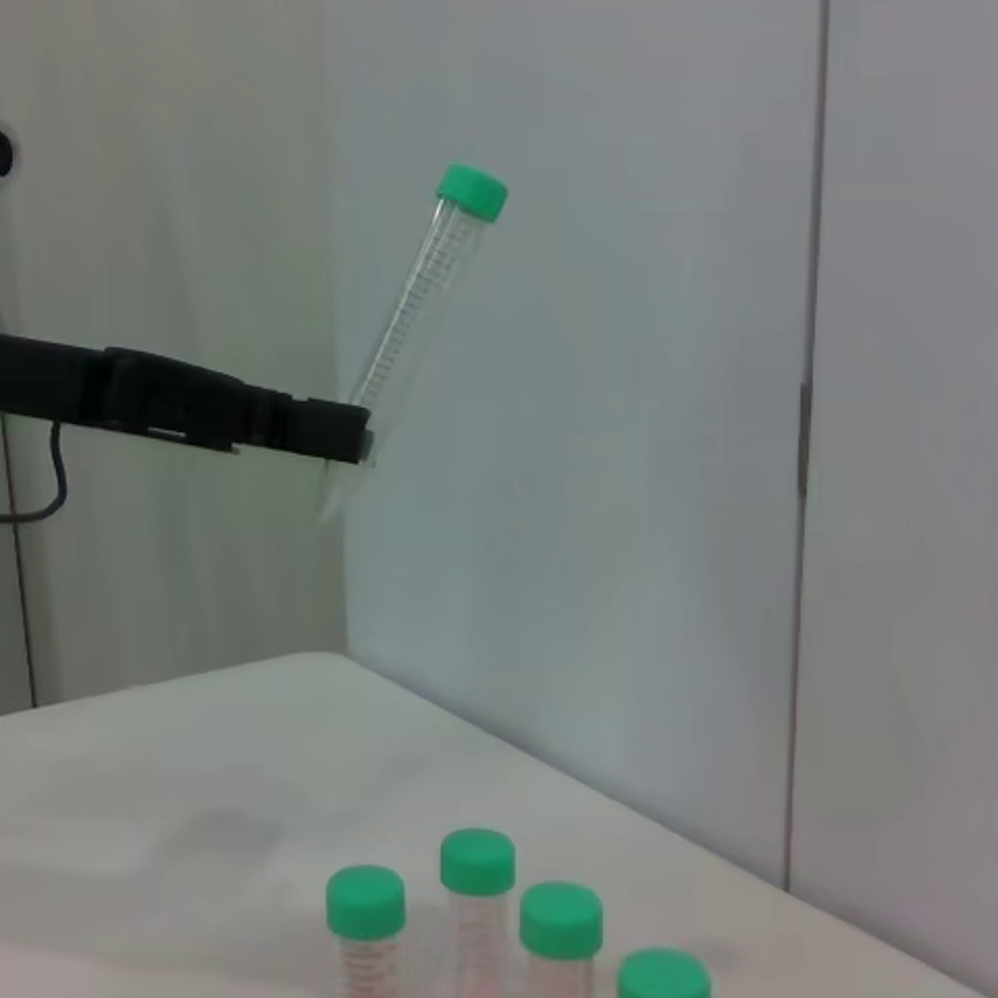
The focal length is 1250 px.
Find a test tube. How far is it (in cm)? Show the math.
Location: (560, 913)
Edges: (520, 939), (601, 939)
Apparent size = 601 − 520 = 81 px
Physical size ≈ 2.0 cm
Depth = focal length × physical size ÷ apparent size = 1250 × 2.0 ÷ 81 = 30.9 cm
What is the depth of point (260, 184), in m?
1.255
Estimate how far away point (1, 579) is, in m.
2.244
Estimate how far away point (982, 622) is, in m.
0.480
